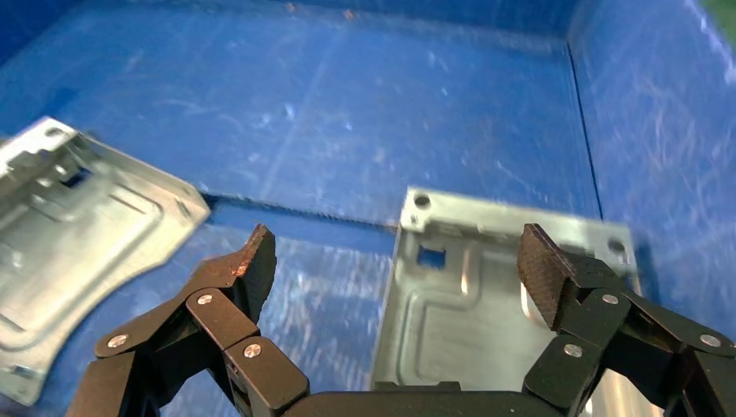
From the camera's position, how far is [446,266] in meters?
0.20

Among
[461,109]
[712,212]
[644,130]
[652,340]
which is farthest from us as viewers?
[461,109]

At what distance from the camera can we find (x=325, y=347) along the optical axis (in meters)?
0.17

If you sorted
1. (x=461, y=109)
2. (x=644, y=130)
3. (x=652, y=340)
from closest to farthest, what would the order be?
(x=652, y=340) → (x=644, y=130) → (x=461, y=109)

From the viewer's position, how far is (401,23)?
34.1 cm

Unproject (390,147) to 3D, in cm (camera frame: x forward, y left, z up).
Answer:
(25.6, -1.3, 4.4)

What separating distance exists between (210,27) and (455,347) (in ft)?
1.09

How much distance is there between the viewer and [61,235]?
0.672ft

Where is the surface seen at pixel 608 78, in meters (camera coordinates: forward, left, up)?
(0.267, -0.170, 0.095)

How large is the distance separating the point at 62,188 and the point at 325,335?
0.604 feet

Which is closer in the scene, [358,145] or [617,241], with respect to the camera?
[617,241]

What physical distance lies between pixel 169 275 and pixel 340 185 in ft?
0.35

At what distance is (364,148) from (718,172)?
18.2 cm

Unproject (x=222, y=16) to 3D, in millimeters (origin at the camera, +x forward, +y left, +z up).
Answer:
(342, 135, 178)

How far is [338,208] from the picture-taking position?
0.728 feet

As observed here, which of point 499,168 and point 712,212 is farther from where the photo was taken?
point 499,168

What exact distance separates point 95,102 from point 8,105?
0.06 metres

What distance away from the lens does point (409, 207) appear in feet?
0.65

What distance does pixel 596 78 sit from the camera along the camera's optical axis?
0.28 meters

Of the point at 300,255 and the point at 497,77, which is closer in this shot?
the point at 300,255

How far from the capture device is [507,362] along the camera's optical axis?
0.17 m

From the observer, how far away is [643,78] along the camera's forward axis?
230 mm

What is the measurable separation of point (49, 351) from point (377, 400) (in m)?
0.18
